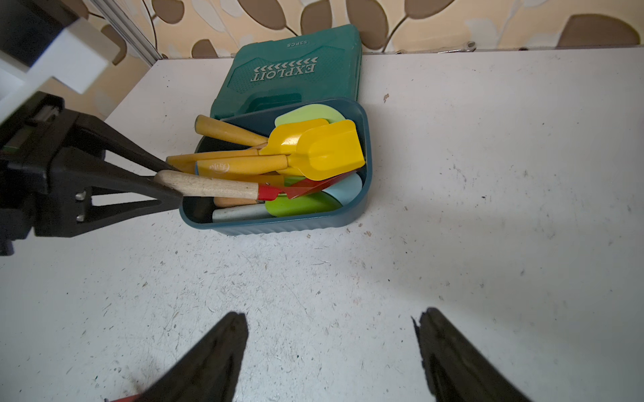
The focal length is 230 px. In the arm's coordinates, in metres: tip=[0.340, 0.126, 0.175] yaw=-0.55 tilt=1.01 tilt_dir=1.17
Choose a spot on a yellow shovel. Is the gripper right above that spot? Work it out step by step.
Yellow shovel: at (327, 154)
Spot straight below the gripper: (363, 332)
Gap right in the image ≈ -0.026 m
Gap up in the image ≈ 0.179 m
Image right, in the arm's axes = (cos(yaw), sin(yaw)) = (cos(-0.55), sin(-0.55)) = (0.853, -0.523)
Image up, in the arm's axes = (-sin(yaw), cos(yaw)) = (0.523, 0.853)
Move = gap right * image right + gap up * image up = -0.026 * (0.853, -0.523) + 0.179 * (0.523, 0.853) = (0.071, 0.166) m
Target = tip + move = (0.340, 0.126) + (0.071, 0.166) = (0.411, 0.292) m
Length of the move = sqrt(0.071^2 + 0.166^2) = 0.181 m
Lined up (within 0.02 m)? 0.181 >= 0.02, so no
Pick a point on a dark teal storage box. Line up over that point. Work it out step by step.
Dark teal storage box: at (198, 207)
Spot straight below the gripper: (363, 332)
Gap right in the image ≈ -0.205 m
Gap up in the image ≈ 0.134 m
Image right, in the arm's axes = (cos(yaw), sin(yaw)) = (cos(-0.55), sin(-0.55)) = (0.853, -0.523)
Image up, in the arm's axes = (-sin(yaw), cos(yaw)) = (0.523, 0.853)
Move = gap right * image right + gap up * image up = -0.205 * (0.853, -0.523) + 0.134 * (0.523, 0.853) = (-0.105, 0.222) m
Target = tip + move = (0.340, 0.126) + (-0.105, 0.222) = (0.235, 0.348) m
Length of the move = sqrt((-0.105)^2 + 0.222^2) = 0.246 m
Lined up to begin with (within 0.02 m)? 0.246 >= 0.02, so no
